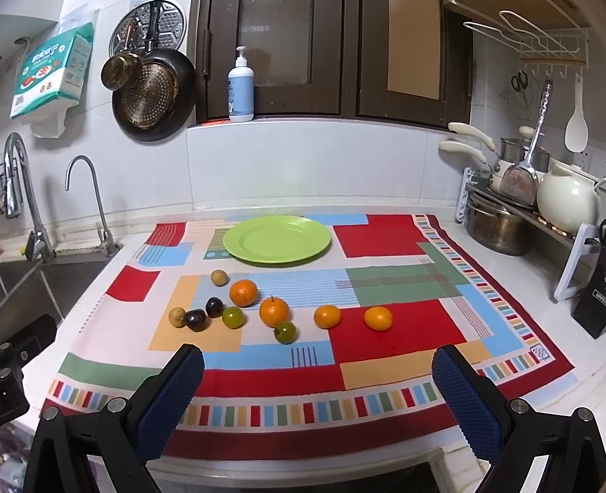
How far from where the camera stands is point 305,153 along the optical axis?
622mm

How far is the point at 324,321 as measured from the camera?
1.124ft

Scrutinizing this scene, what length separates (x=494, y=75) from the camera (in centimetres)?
52.4

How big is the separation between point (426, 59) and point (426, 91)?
98mm

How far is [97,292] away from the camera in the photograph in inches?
15.96

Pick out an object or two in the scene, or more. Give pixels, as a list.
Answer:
- worktop (603, 386)

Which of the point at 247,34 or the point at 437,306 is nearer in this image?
the point at 437,306

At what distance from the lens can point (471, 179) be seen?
633 millimetres

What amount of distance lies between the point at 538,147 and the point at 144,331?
85.0 centimetres

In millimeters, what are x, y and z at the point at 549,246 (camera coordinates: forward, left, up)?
(529, -662, 12)

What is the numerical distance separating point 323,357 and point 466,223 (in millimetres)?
624

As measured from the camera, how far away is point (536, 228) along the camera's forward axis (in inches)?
20.25

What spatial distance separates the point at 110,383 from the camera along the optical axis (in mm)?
246

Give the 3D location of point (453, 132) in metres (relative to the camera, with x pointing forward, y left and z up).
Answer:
(0.670, -0.429, 0.337)

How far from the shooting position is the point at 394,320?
14.23 inches

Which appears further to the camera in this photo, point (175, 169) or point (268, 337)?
point (175, 169)

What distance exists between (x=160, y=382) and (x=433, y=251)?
577 millimetres

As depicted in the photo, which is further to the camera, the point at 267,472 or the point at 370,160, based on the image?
the point at 370,160
